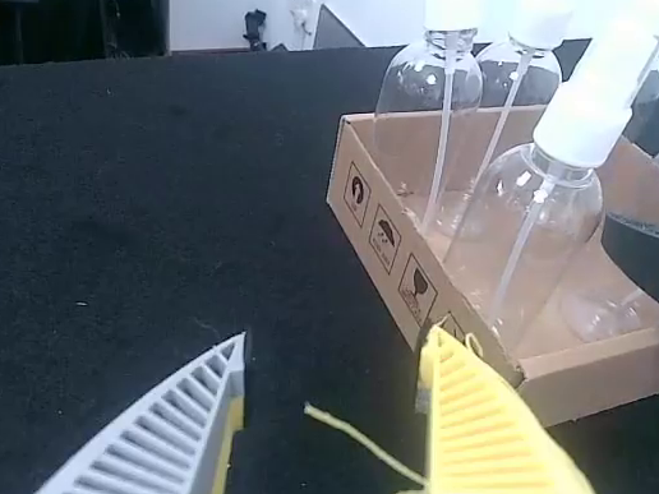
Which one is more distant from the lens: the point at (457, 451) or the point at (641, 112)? the point at (641, 112)
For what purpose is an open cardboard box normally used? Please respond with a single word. Storage
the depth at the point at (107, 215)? 27.8 cm
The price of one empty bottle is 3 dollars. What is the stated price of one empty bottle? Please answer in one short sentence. The stated price of one empty bottle is 3 dollars.
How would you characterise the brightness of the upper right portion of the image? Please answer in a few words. Very bright and overexposed
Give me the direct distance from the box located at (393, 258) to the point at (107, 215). 13.9 cm
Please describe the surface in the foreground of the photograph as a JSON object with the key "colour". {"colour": "black"}
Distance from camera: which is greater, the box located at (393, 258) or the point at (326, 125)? the point at (326, 125)
